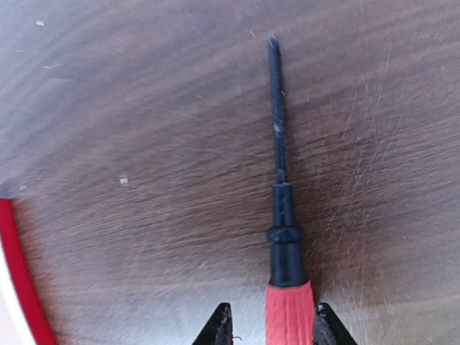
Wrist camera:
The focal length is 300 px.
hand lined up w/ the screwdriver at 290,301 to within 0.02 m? Yep.
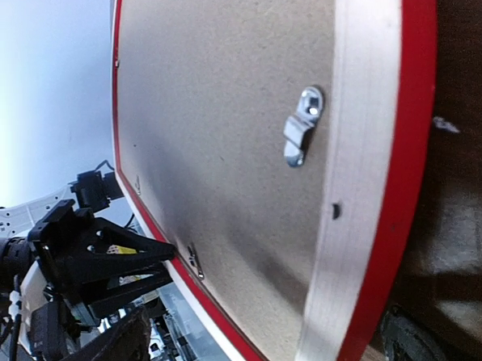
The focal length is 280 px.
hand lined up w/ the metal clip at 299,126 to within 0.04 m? Nope.
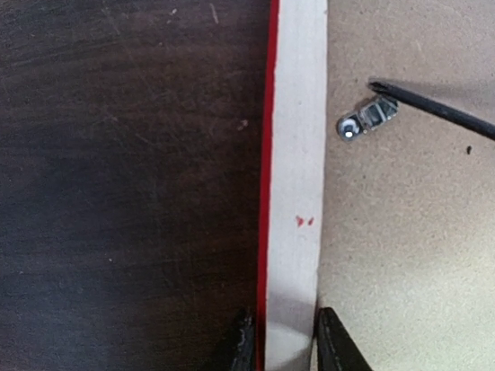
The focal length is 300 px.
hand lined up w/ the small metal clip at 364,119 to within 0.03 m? Nope.
